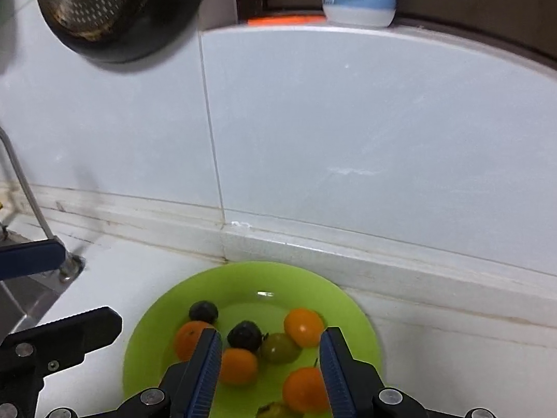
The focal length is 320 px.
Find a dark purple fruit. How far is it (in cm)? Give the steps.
Location: (246, 334)
Edge pixels: (231, 331), (263, 339)
Apparent span = √((263 − 231)² + (339 − 331)²) = 33 px
Real span ≈ 2.7 cm
Distance = focal length × real span / apparent span = 320 × 2.7 / 33 = 26.2 cm
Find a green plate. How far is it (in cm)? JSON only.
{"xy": [258, 292], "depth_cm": 31.7}
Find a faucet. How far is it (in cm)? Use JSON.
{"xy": [71, 266], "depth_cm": 37.3}
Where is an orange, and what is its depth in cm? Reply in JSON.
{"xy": [304, 391], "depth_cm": 20.8}
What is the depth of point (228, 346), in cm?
27.0
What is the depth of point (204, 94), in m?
0.255
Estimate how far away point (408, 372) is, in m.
0.249
